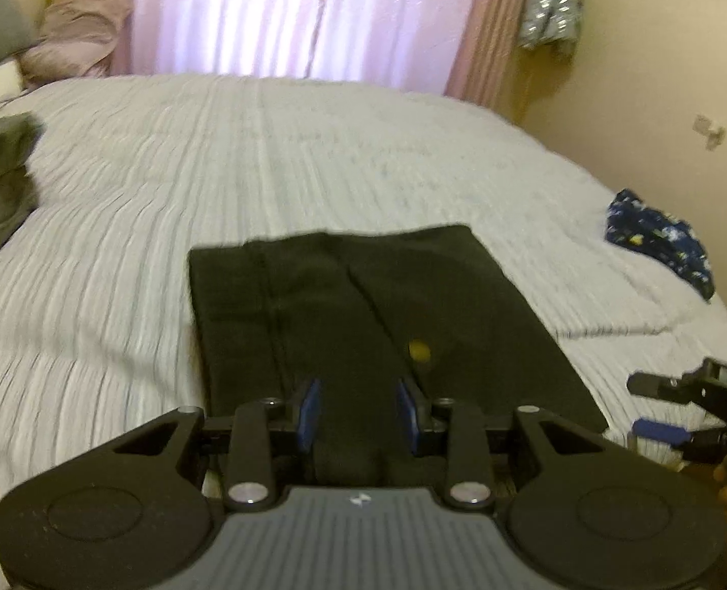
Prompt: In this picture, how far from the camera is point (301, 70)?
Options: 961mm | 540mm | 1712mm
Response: 1712mm

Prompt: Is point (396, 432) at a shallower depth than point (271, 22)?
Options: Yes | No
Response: Yes

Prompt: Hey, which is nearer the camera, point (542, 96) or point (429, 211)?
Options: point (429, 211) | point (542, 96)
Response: point (429, 211)

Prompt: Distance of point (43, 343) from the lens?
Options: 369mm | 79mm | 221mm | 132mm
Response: 221mm

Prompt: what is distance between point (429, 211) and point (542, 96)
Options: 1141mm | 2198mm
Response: 2198mm

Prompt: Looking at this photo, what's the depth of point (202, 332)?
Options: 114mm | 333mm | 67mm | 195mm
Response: 195mm

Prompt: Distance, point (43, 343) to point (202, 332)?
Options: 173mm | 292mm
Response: 173mm

